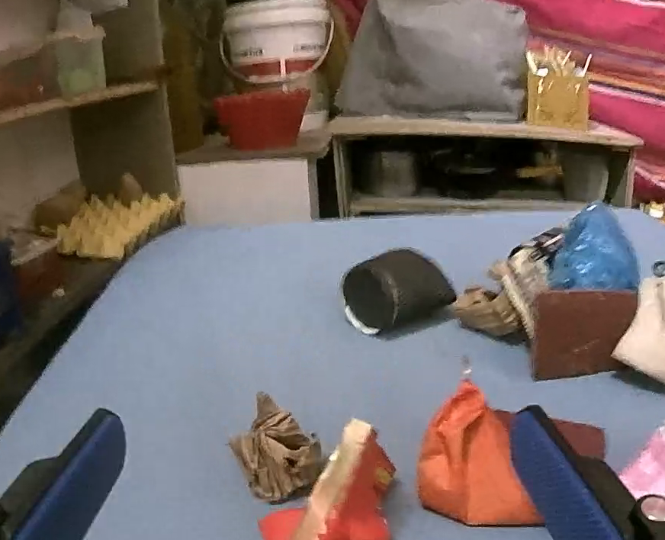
Which one is farther, camera-wise: the surface at 169,94 or the surface at 256,271?
the surface at 169,94
If I drew a straight line from the surface at 256,271 to the surface at 456,345, how long would it be?
about 23.2 cm
between the surface at 456,345 and the surface at 639,72 which is further from camera
the surface at 639,72
What's the distance to the surface at 214,421 from the camera position?
about 29.3 cm
Estimate how far from the lens the surface at 348,6 is.
about 127.5 cm
Range to the surface at 498,104?
about 103.4 cm
